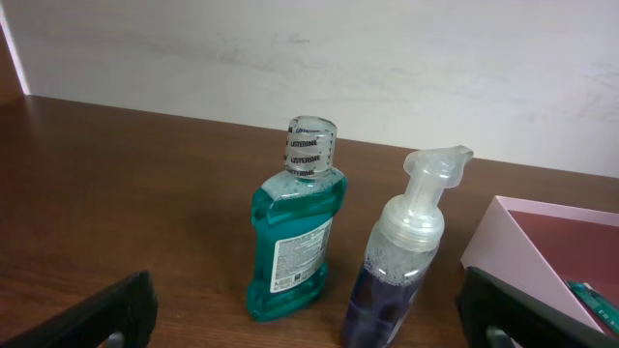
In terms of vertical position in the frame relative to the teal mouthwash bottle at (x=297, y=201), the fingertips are further down.
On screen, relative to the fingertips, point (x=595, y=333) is lower.
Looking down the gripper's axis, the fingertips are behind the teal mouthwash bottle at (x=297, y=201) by 10.5 centimeters.
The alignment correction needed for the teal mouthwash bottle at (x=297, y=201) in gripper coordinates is 0.8 centimeters left and 3.4 centimeters down.
